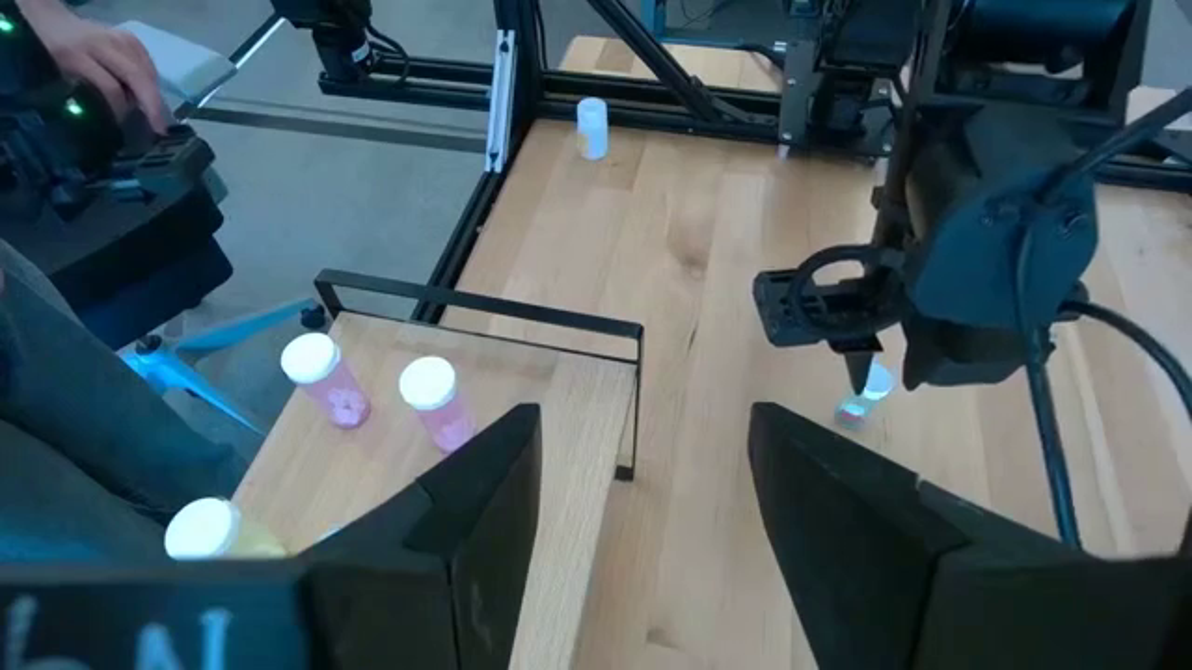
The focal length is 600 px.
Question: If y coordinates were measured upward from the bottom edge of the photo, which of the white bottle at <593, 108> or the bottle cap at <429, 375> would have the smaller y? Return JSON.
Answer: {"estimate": "the bottle cap"}

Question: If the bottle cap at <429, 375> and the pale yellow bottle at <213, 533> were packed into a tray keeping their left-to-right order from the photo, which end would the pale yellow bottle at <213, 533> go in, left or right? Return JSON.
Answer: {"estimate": "left"}

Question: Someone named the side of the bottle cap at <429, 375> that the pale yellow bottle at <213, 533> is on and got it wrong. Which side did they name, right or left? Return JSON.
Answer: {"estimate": "right"}

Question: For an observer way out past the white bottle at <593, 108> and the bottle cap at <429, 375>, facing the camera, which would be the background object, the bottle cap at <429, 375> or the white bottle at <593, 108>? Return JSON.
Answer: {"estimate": "the bottle cap"}

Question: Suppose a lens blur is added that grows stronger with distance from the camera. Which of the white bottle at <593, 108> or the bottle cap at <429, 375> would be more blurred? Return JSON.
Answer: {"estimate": "the white bottle"}

